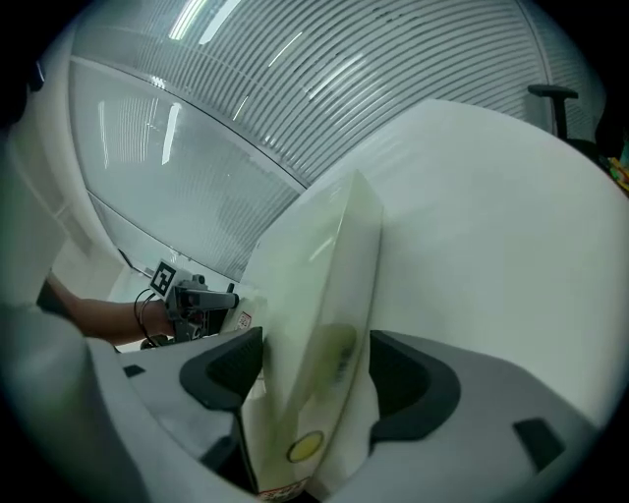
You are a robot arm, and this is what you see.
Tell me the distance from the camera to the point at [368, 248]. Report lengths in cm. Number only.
11.2

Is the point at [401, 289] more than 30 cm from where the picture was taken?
no

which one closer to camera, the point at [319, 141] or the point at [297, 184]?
point at [319, 141]

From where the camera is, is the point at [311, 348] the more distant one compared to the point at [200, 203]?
no

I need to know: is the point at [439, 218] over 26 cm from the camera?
no

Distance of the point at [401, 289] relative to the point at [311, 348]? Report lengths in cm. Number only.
9.0

